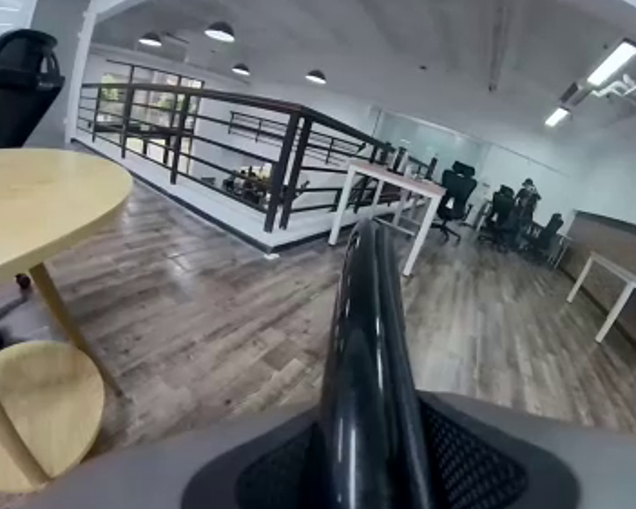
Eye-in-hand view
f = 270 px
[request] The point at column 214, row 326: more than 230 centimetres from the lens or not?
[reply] Nope.
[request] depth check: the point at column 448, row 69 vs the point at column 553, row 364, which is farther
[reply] That would be the point at column 448, row 69.
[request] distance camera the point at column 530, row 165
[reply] Its depth is about 438 centimetres.
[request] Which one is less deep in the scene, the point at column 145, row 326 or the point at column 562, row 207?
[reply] The point at column 145, row 326 is closest.
